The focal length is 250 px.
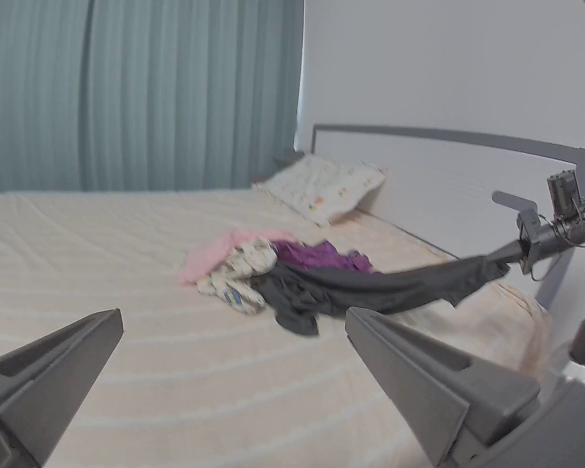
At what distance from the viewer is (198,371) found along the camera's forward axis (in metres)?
0.370

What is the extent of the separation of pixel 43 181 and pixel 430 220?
2280mm

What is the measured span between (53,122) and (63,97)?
0.188m

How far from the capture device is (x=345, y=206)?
3.539ft

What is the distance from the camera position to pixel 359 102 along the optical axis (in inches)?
48.02

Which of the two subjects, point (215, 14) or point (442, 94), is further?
point (215, 14)

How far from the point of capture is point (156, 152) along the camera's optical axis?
146.0 cm

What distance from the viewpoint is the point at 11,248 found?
0.460 meters

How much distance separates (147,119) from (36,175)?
36.71 inches

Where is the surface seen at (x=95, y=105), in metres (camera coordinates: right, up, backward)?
(-1.266, 0.827, -1.136)

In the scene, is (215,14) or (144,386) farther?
(215,14)

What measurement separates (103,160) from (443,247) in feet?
6.428

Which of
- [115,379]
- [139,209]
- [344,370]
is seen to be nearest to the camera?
[115,379]

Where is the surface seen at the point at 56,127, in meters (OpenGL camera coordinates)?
(-1.540, 0.672, -1.051)

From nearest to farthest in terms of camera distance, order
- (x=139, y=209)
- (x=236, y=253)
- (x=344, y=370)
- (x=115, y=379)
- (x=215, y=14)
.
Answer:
(x=115, y=379) → (x=344, y=370) → (x=236, y=253) → (x=139, y=209) → (x=215, y=14)

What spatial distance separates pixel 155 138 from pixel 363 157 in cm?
133.3

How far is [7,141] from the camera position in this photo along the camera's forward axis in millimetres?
893

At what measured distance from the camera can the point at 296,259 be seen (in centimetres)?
68.7

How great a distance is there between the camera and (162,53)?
120.8cm

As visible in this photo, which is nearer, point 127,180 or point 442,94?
point 442,94

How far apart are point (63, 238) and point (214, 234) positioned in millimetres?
539

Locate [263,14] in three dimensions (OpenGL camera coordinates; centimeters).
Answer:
(-12.9, 160.7, -139.1)

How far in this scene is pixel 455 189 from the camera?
833 mm
